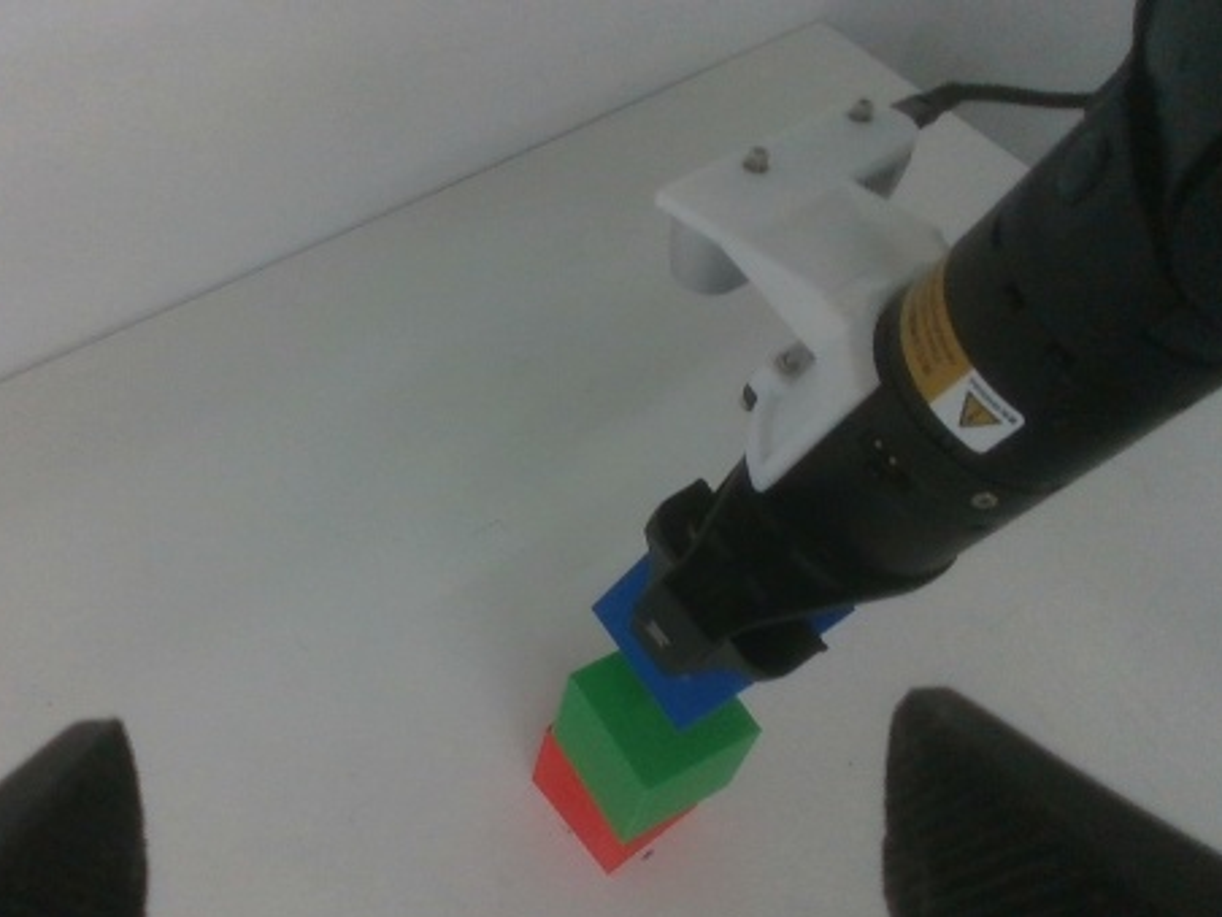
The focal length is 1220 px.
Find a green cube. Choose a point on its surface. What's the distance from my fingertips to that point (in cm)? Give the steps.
Where the fingertips would meet: pixel (533, 787), depth ≈ 11.9 cm
Green cube: pixel (652, 766), depth ≈ 41.4 cm
Forward = object depth - fingertip depth = 41.4 - 11.9 = 29.5 cm
Right of the fingertips ≈ 5.0 cm
Down from the fingertips ≈ 6.4 cm
Distance = sqrt(forward^2 + right^2 + down^2) = sqrt(29.5^2 + 5.0^2 + 6.4^2) = 30.6 cm
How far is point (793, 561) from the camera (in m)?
0.31
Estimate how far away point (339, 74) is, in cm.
60.7
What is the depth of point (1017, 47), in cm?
91.3
